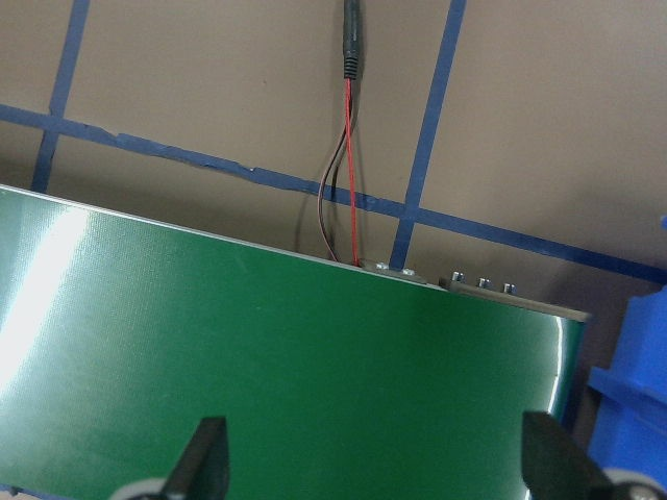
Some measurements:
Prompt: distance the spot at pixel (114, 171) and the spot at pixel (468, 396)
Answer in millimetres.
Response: 254 millimetres

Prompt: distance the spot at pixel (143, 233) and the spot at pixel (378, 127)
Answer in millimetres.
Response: 161 millimetres

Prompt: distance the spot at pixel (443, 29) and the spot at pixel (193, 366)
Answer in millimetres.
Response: 256 millimetres

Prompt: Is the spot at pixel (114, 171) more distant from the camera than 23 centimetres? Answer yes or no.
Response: yes

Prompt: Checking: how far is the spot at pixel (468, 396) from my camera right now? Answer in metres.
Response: 0.253 metres

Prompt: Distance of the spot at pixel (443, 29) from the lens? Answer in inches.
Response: 12.3 inches

